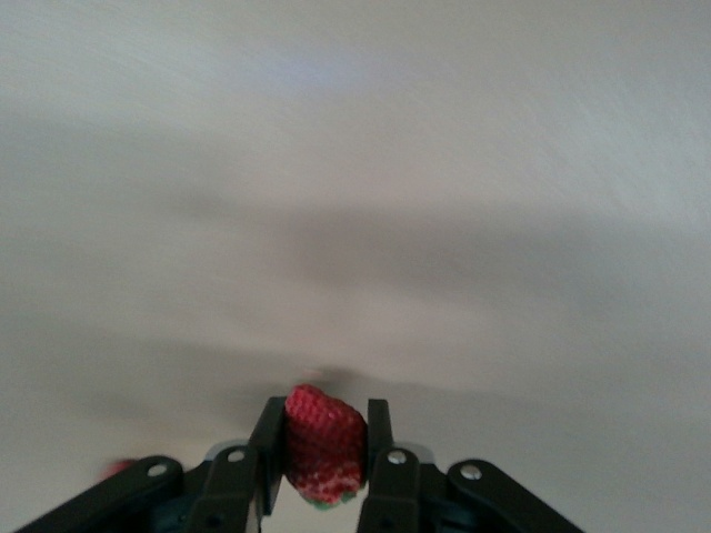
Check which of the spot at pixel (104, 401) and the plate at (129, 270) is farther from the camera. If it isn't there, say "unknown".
unknown

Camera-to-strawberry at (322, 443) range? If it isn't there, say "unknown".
About 14.0 centimeters.

